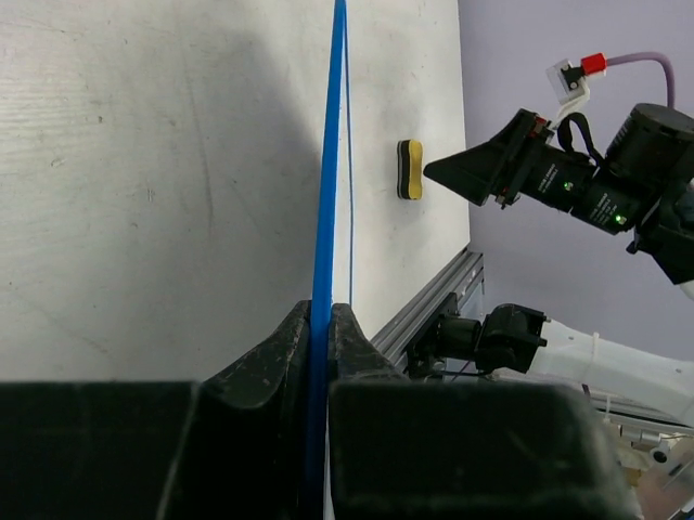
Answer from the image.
Comparing how far the surface at x=56, y=340 and the surface at x=216, y=92 are from the camera, the nearer is the surface at x=56, y=340.
In this image, the depth of the surface at x=222, y=319 is roughly 11 inches.
The scene depth at the surface at x=287, y=294 is 14 inches.
The surface at x=392, y=241 sits 20 inches from the camera.
